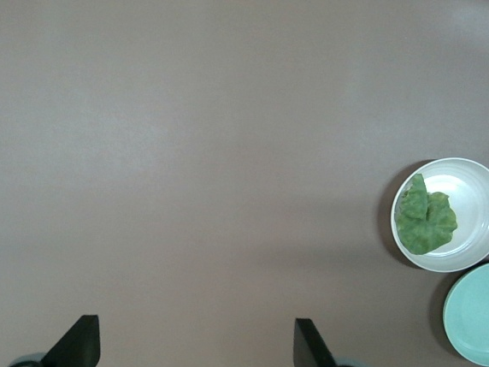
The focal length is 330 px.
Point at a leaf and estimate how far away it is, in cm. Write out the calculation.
Position in the image: (423, 234)
Edges: (408, 250), (441, 193)
Apparent span = √((441 − 408)² + (250 − 193)²) = 66 px
Physical span ≈ 11.3 cm
Depth = focal length × physical span ÷ apparent span = 330 × 11.3 ÷ 66 = 56.5 cm
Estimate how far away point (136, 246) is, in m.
0.600
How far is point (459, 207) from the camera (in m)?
0.574
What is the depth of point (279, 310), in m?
0.612
